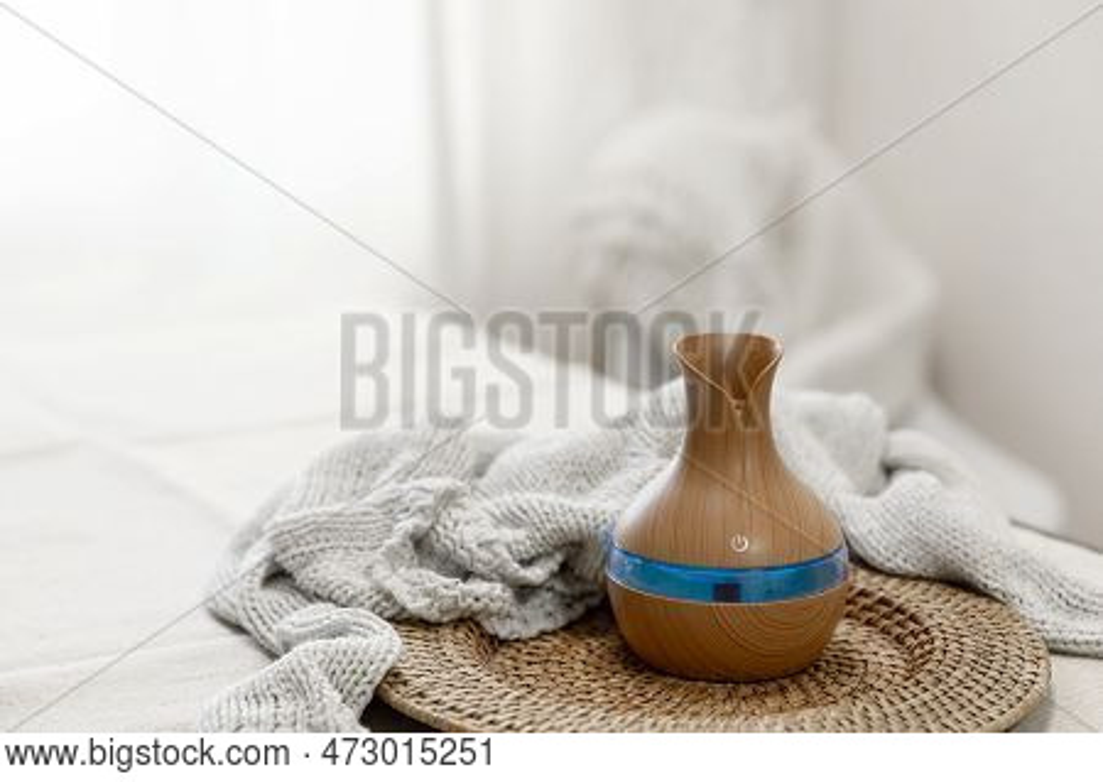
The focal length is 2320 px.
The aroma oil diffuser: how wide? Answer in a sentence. The width across the aroma oil diffuser works out to 9.6 centimeters.
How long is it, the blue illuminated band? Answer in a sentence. The estimated length of the blue illuminated band is 9.8 centimeters.
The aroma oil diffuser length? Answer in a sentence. The overall length of the aroma oil diffuser works out to 14.6 centimeters.
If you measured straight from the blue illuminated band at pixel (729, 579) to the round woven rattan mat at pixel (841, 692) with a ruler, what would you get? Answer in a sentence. The round woven rattan mat at pixel (841, 692) lies at a distance from the blue illuminated band at pixel (729, 579) of about 7.1 centimeters.
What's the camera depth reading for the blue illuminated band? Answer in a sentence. The picture puts the blue illuminated band at a depth of 96.4 centimeters.
